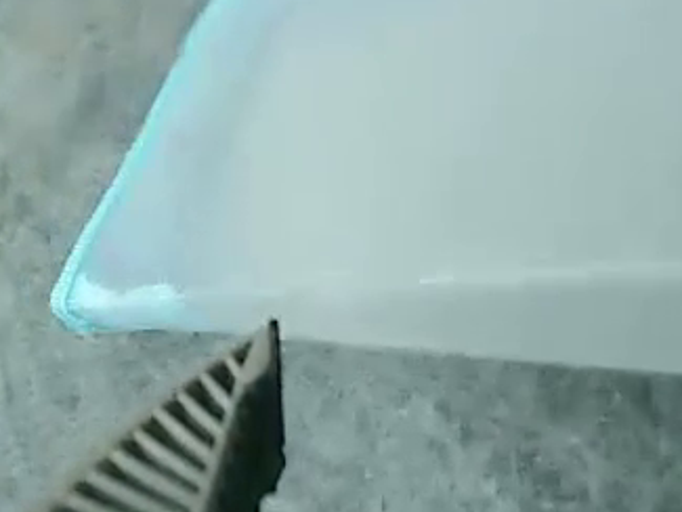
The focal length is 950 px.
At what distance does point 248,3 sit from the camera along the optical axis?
0.266 meters

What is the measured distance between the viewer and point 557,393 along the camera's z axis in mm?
222

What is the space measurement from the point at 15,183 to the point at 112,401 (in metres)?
0.078

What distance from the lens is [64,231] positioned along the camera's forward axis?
0.281m

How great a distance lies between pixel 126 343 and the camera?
0.264 metres

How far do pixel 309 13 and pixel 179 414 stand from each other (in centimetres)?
17.0

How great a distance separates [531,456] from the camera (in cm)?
22.0

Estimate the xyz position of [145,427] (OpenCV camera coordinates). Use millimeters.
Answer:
(-22, 19, 107)

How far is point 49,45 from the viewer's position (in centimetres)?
30.2

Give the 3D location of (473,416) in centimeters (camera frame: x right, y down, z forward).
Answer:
(3.2, 3.8, 22.7)

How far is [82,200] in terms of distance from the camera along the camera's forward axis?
11.09 inches

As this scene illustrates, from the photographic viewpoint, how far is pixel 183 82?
0.263 metres

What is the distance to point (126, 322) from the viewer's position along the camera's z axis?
250 millimetres

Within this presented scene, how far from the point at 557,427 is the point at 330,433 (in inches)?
2.20

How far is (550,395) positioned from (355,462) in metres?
0.050

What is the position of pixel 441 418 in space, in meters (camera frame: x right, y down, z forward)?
(0.024, 0.039, 0.230)

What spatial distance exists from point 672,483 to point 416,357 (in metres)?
0.065

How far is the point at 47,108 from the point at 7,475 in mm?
109
